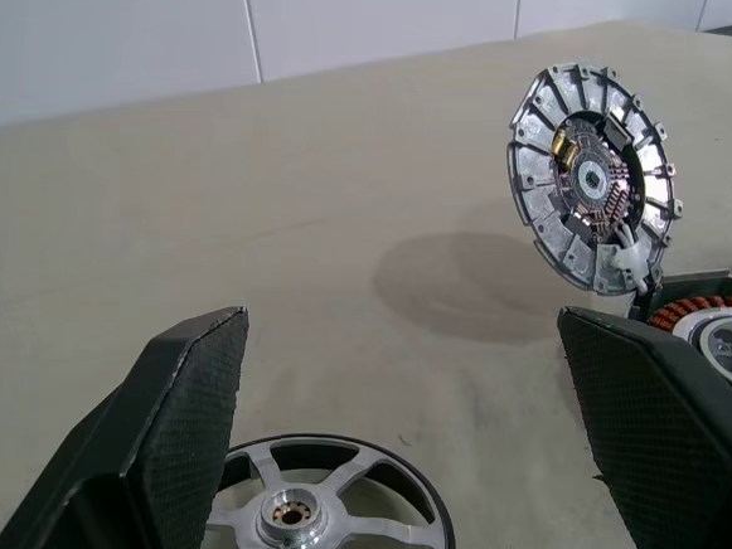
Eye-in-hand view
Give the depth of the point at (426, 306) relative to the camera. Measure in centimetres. 22.9 centimetres from the camera.
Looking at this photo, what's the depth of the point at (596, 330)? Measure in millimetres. Maybe 88 millimetres.
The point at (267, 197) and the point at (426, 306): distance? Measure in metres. Roughly 0.158 metres in a straight line.
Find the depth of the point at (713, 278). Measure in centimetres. I'd estimate 19.6 centimetres.
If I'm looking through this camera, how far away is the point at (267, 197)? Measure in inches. I'd estimate 13.2 inches.
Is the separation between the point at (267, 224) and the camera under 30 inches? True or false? True.
